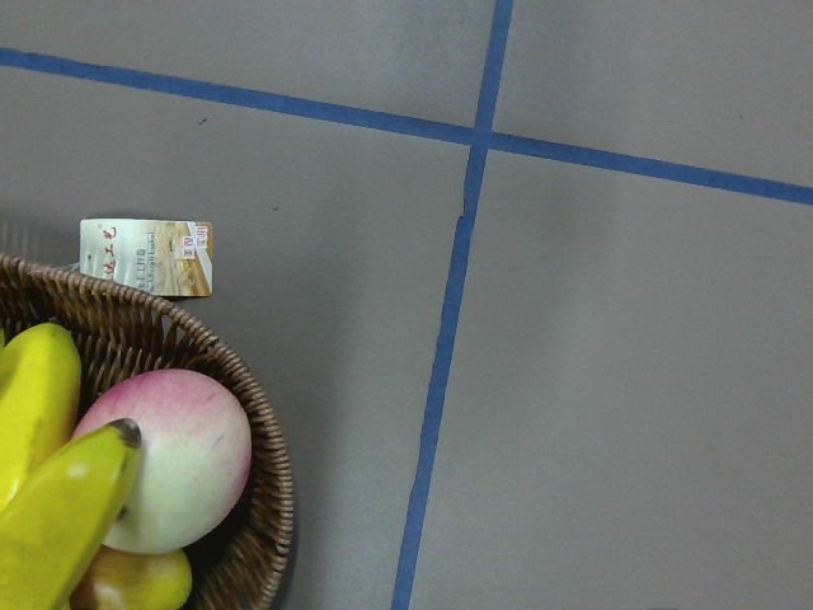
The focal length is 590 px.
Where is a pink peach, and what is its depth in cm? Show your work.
Position in the image: (173, 451)
Endpoints: (145, 373), (193, 541)
Apparent size = sqrt((193 - 145)**2 + (541 - 373)**2) = 175 px
Physical size ~ 8.1 cm
Distance from the camera = focal length * physical size / apparent size = 590 * 8.1 / 175 = 27.3 cm
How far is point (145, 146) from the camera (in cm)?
33.8
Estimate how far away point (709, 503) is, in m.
0.342
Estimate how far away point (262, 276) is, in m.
0.338
